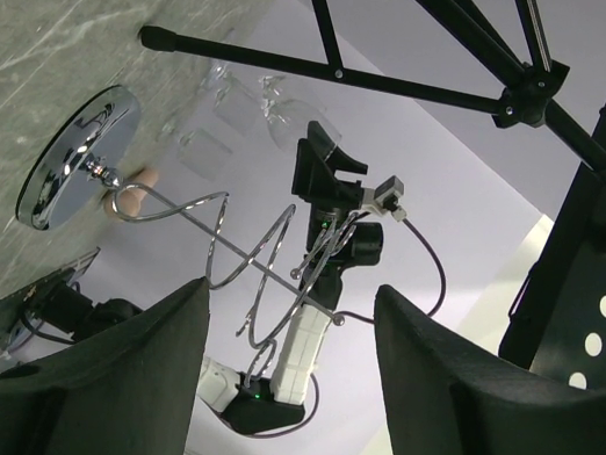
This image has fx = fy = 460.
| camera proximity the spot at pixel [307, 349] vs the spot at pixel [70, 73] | the spot at pixel [70, 73] |
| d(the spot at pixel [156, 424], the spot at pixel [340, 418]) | 1.185 m |
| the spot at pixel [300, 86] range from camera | 0.763 m |
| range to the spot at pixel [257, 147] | 1.045 m |
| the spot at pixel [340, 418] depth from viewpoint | 1.183 m |
